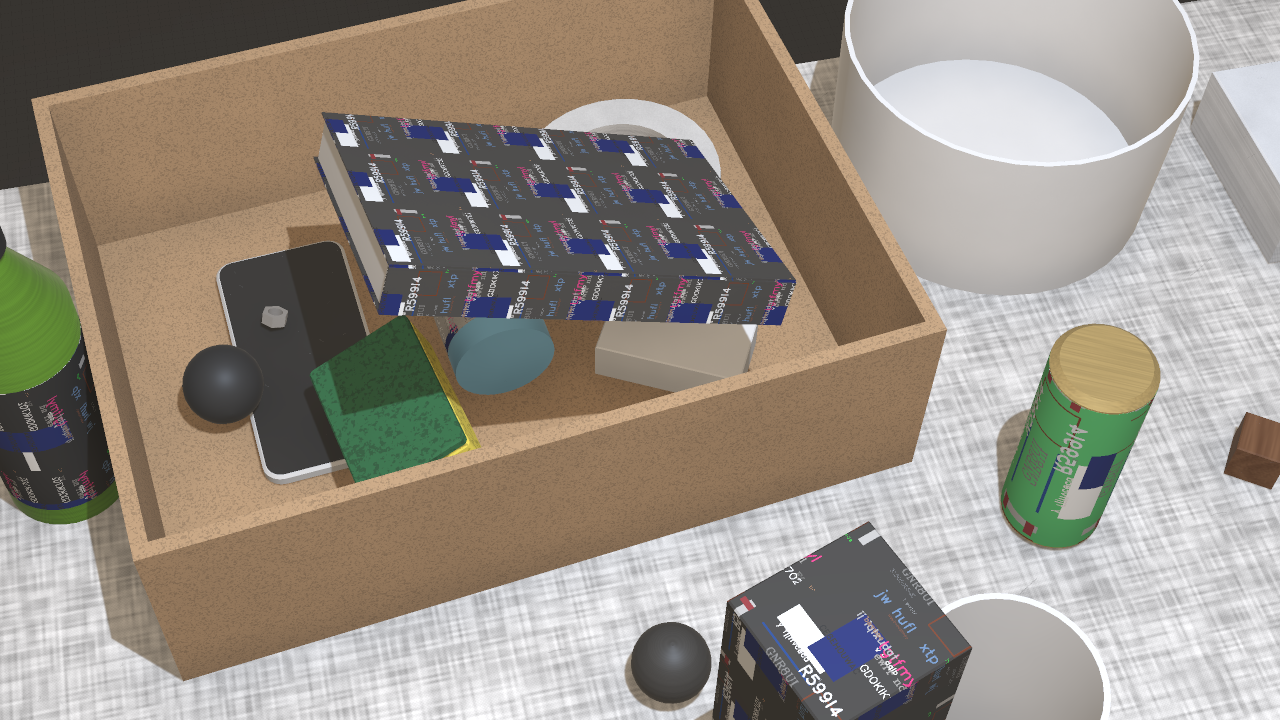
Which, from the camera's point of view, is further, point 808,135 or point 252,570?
point 808,135

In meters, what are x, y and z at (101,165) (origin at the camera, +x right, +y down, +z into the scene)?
(-0.302, -0.109, 1.001)

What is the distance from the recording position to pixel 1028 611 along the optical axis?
31.74 inches

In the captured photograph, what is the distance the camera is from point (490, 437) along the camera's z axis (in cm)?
97.6

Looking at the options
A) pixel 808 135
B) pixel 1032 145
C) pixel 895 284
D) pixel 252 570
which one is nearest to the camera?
pixel 252 570

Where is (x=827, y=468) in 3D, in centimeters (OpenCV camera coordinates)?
(10.0, 5.8, 94.8)

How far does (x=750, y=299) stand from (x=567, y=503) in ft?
0.445

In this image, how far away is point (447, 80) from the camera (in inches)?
41.03

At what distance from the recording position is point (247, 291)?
102.1 cm

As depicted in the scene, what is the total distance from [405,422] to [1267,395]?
0.484 metres

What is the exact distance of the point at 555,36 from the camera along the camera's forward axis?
1.045 metres

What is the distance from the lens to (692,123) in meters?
1.004

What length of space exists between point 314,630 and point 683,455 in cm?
20.5

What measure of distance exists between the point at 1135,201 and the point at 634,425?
354 millimetres

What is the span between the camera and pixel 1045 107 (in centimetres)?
113.1

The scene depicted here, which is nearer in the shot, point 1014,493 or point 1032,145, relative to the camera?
point 1014,493

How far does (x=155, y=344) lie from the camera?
1008 mm
